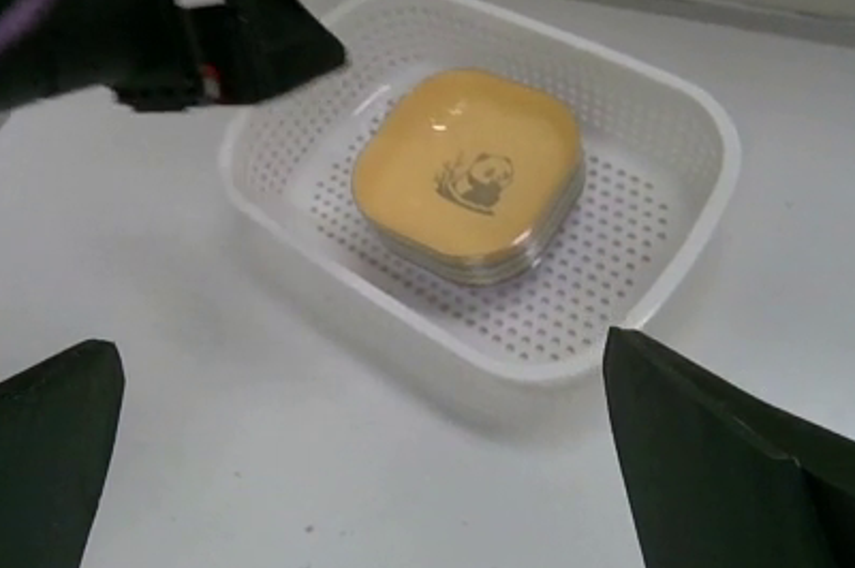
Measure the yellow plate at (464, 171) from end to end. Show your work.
Actual size ≈ 14.2 cm
Edge pixels: (383, 121), (557, 208)
Size in pixels = sqrt((557 - 383)^2 + (208 - 121)^2) = 195 px
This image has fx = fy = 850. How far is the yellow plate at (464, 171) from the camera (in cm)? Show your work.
Depth = focal length * actual size / size in pixels = 850 * 14.2 / 195 = 61.9 cm
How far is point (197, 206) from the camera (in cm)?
74.2
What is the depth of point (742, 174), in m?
0.60
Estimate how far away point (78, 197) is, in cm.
79.2
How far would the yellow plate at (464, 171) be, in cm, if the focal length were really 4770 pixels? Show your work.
Depth = focal length * actual size / size in pixels = 4770 * 14.2 / 195 = 347.4 cm
